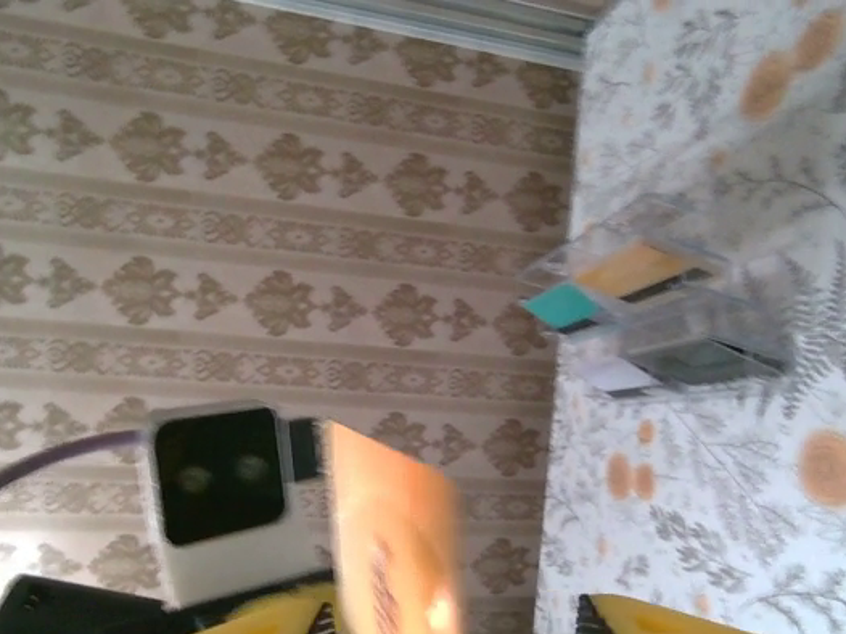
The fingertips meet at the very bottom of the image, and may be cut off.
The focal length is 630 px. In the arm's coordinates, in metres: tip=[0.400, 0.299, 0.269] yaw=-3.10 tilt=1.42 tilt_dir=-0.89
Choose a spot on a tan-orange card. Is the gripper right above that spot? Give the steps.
Tan-orange card: at (398, 601)
Going straight down, the gripper lands at: (456, 625)
Error right in the picture ~ -0.019 m
Error up in the picture ~ 0.006 m
Picture right, in the arm's axes = (cos(yaw), sin(yaw)) = (cos(-3.10), sin(-3.10)) = (-0.999, -0.042)
Picture up, in the arm's axes = (-sin(yaw), cos(yaw)) = (0.042, -0.999)
Move = error right * picture right + error up * picture up = -0.019 * (-0.999, -0.042) + 0.006 * (0.042, -0.999) = (0.019, -0.005) m
Target = tip + move = (0.400, 0.299) + (0.019, -0.005) = (0.419, 0.294) m
Distance to move = sqrt(0.019**2 + (-0.005)**2) = 0.01965 m
Lined up (within 0.02 m)? 0.01965 < 0.02, so yes
